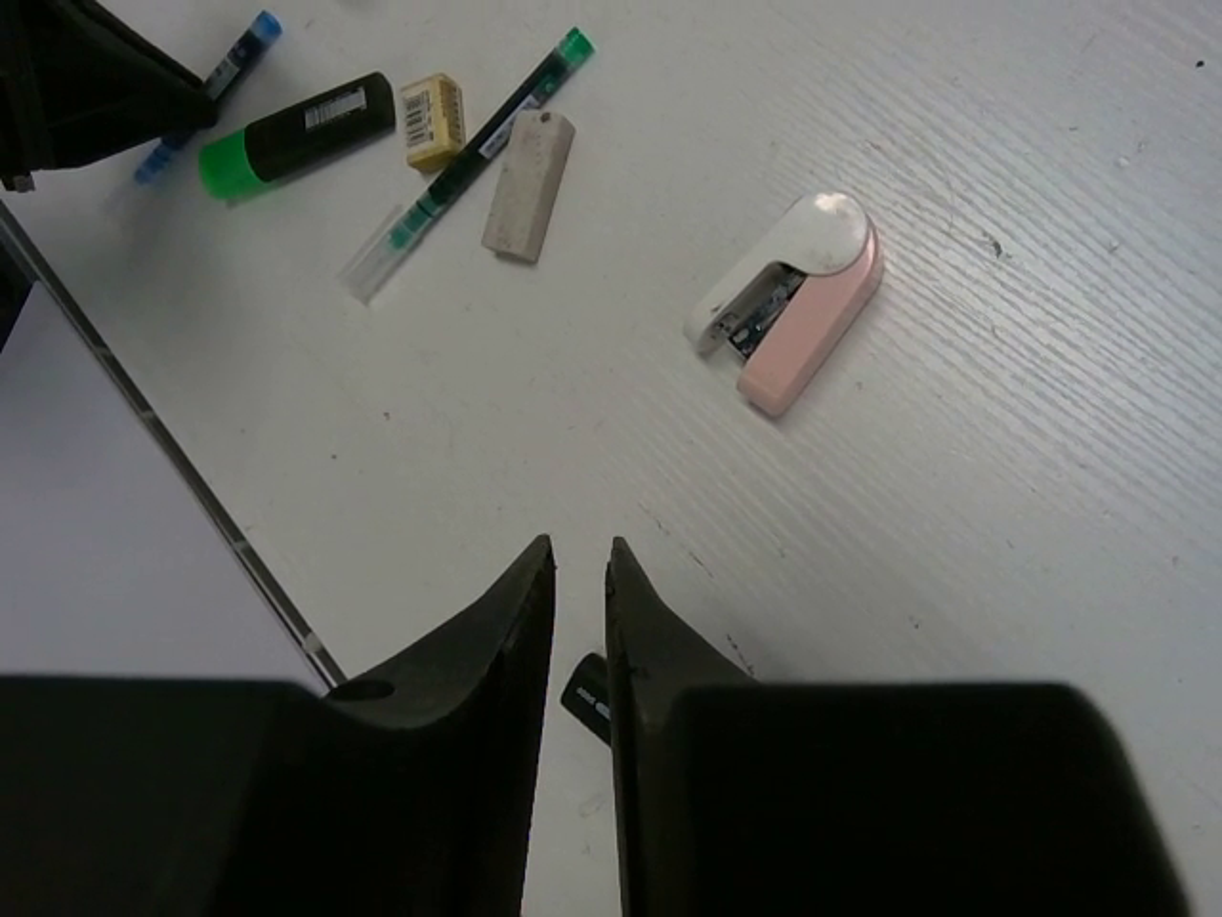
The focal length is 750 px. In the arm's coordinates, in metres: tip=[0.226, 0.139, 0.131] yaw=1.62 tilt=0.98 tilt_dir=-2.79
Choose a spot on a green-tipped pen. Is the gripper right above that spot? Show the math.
Green-tipped pen: at (468, 161)
Going straight down, the gripper lands at: (737, 528)
Error right in the picture ~ -0.108 m
Error up in the picture ~ 0.143 m
Picture right, in the arm's axes = (cos(yaw), sin(yaw)) = (cos(1.62), sin(1.62)) = (-0.049, 0.999)
Picture up, in the arm's axes = (-sin(yaw), cos(yaw)) = (-0.999, -0.049)
Move = error right * picture right + error up * picture up = -0.108 * (-0.049, 0.999) + 0.143 * (-0.999, -0.049) = (-0.138, -0.115) m
Goal = tip + move = (0.226, 0.139) + (-0.138, -0.115) = (0.088, 0.024) m
Length of the move = sqrt((-0.138)**2 + (-0.115)**2) = 0.180 m
Lined up (within 0.02 m)? 0.180 >= 0.02, so no
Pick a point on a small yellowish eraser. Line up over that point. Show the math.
Small yellowish eraser: at (434, 115)
Going straight down, the gripper lands at: (737, 528)
Error right in the picture ~ -0.119 m
Error up in the picture ~ 0.161 m
Picture right, in the arm's axes = (cos(yaw), sin(yaw)) = (cos(1.62), sin(1.62)) = (-0.049, 0.999)
Picture up, in the arm's axes = (-sin(yaw), cos(yaw)) = (-0.999, -0.049)
Move = error right * picture right + error up * picture up = -0.119 * (-0.049, 0.999) + 0.161 * (-0.999, -0.049) = (-0.155, -0.127) m
Goal = tip + move = (0.226, 0.139) + (-0.155, -0.127) = (0.071, 0.012) m
Length of the move = sqrt((-0.155)**2 + (-0.127)**2) = 0.200 m
Lined up before the move (within 0.02 m)? 0.200 >= 0.02, so no
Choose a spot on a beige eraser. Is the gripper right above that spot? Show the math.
Beige eraser: at (529, 186)
Going straight down, the gripper lands at: (737, 528)
Error right in the picture ~ -0.077 m
Error up in the picture ~ 0.127 m
Picture right, in the arm's axes = (cos(yaw), sin(yaw)) = (cos(1.62), sin(1.62)) = (-0.049, 0.999)
Picture up, in the arm's axes = (-sin(yaw), cos(yaw)) = (-0.999, -0.049)
Move = error right * picture right + error up * picture up = -0.077 * (-0.049, 0.999) + 0.127 * (-0.999, -0.049) = (-0.123, -0.083) m
Goal = tip + move = (0.226, 0.139) + (-0.123, -0.083) = (0.103, 0.056) m
Length of the move = sqrt((-0.123)**2 + (-0.083)**2) = 0.148 m
Lined up (within 0.02 m)? 0.148 >= 0.02, so no
